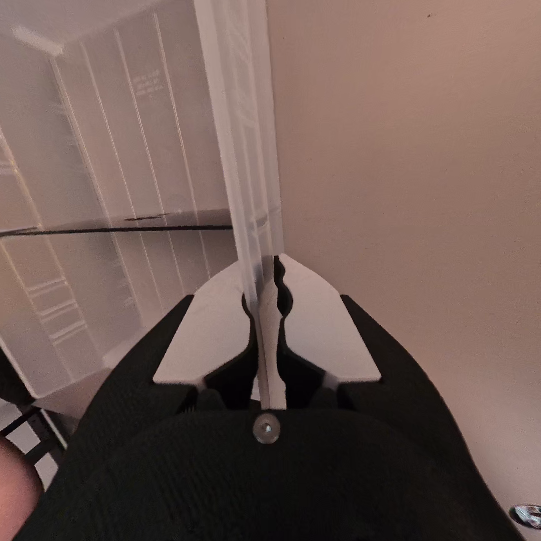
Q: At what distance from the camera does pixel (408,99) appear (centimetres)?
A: Pixel (408,99) sits about 12.8 centimetres away.
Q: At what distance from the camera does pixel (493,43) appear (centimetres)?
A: Pixel (493,43) sits about 11.1 centimetres away.
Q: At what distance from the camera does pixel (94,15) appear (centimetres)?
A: Pixel (94,15) sits about 16.0 centimetres away.
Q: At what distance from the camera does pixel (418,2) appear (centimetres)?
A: Pixel (418,2) sits about 11.4 centimetres away.
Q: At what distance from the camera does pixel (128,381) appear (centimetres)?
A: Pixel (128,381) sits about 6.3 centimetres away.
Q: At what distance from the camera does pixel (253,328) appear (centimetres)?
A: Pixel (253,328) sits about 8.0 centimetres away.
